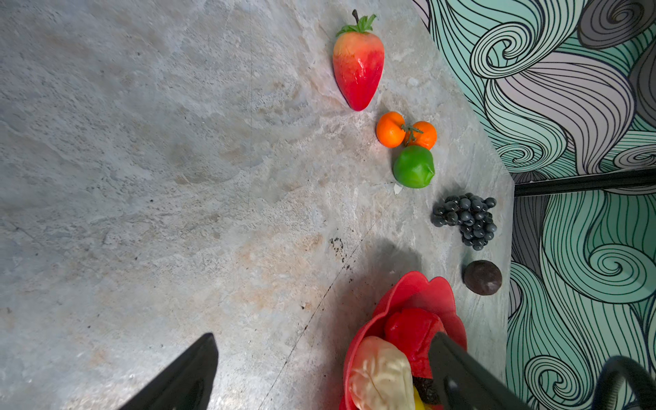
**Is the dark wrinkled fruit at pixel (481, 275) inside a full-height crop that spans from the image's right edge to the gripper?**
yes

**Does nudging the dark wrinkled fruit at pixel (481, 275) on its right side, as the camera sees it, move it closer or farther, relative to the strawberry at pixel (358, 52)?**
closer

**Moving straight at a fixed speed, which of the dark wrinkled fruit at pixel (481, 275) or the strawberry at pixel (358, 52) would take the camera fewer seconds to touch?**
the strawberry

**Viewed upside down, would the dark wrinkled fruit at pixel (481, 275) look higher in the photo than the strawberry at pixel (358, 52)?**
yes

